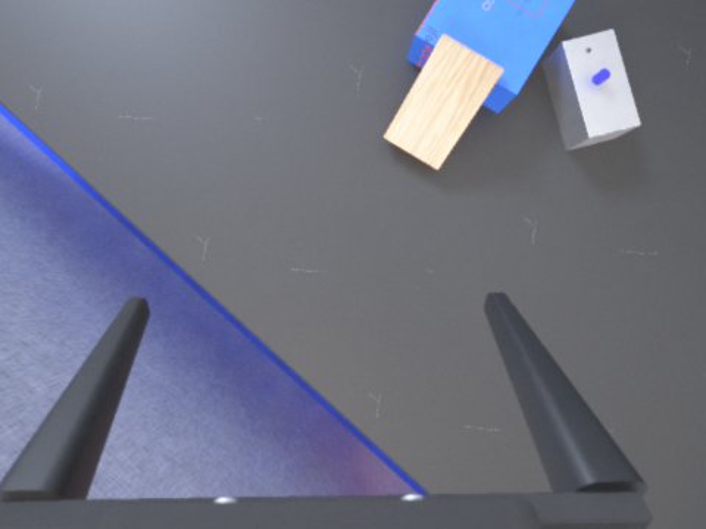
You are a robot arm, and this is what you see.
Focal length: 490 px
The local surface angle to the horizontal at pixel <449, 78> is 34 degrees.
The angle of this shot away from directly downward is 4 degrees.
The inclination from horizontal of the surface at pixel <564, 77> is 89 degrees.
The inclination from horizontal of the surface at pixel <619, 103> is 0 degrees.
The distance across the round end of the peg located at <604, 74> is 0.9 centimetres.
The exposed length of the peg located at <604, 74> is 1.0 centimetres.
